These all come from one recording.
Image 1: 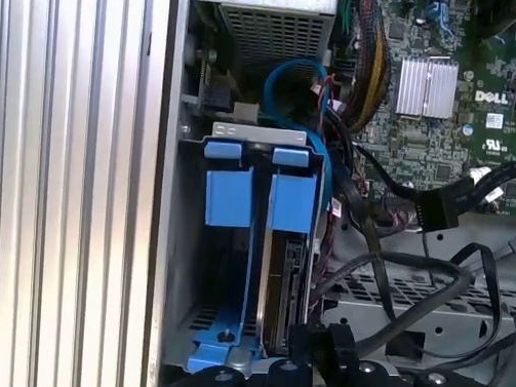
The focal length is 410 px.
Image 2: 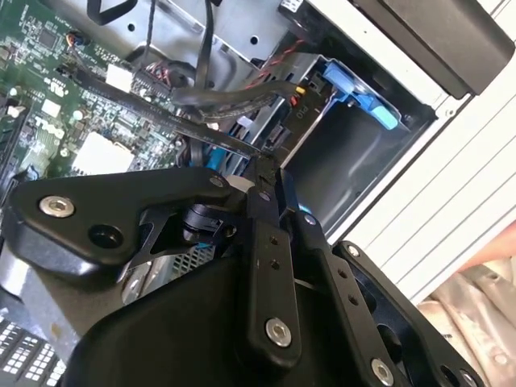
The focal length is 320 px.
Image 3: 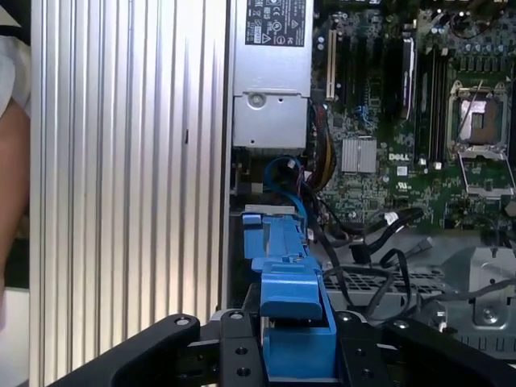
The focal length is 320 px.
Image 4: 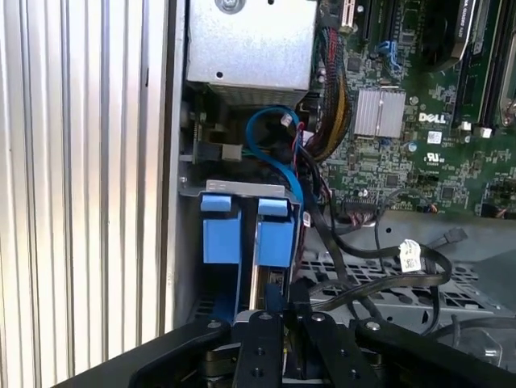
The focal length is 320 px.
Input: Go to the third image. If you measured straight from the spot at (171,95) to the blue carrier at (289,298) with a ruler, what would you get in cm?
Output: 40.0
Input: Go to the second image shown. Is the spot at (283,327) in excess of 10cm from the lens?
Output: nope
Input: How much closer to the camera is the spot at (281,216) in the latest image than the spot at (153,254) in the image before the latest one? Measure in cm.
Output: 26.3
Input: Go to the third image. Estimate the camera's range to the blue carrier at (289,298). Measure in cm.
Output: 10.7
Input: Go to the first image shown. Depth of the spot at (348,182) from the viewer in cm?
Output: 22.6
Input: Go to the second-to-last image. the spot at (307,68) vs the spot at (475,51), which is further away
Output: spot at (475,51)
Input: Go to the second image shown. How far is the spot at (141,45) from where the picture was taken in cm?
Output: 28.0
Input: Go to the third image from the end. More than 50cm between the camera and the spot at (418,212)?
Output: nope
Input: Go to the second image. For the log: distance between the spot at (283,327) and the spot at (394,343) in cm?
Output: 4.6
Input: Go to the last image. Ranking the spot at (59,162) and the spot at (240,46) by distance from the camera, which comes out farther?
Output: spot at (59,162)
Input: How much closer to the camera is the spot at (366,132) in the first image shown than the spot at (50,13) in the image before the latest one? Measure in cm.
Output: 11.6
